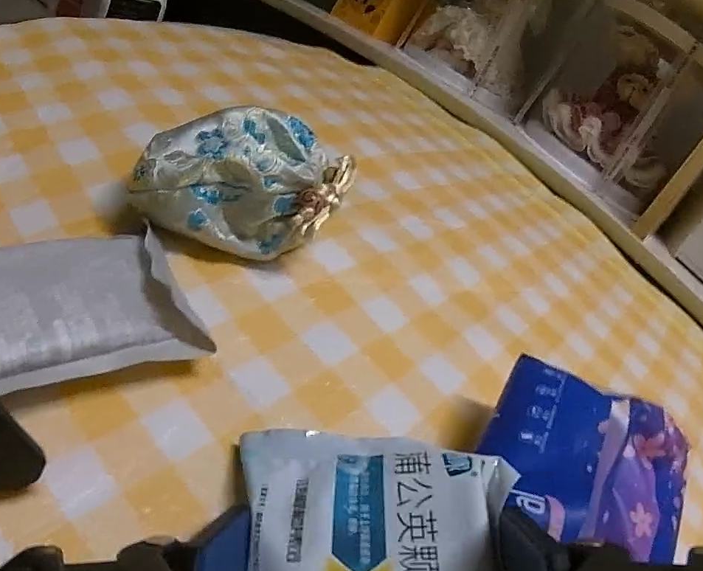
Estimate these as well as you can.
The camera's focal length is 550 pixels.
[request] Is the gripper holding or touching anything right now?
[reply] It looks to have a white and blue packet with Chinese text between its fingers at the bottom edge.
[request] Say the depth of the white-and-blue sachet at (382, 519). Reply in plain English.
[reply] Somewhere near 0.124 m.
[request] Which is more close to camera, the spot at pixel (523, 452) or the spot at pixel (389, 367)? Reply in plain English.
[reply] The nearer one is the spot at pixel (523, 452).
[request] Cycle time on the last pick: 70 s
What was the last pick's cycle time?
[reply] 70 s
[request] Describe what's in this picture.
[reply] A table with a yellow and white checked cloth holds a floral drawstring pouch, a plain grey packet, a white packet with Chinese text and a blue and purple floral pack, with a shelf of dolls or figures behind.
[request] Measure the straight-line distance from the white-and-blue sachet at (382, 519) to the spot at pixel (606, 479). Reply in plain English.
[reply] approx 0.085 m
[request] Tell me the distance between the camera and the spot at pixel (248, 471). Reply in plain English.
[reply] Its depth is about 0.145 m.
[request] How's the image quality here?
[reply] It's lit well enough to make things out, but a bit soft and grainy, with a darker background.
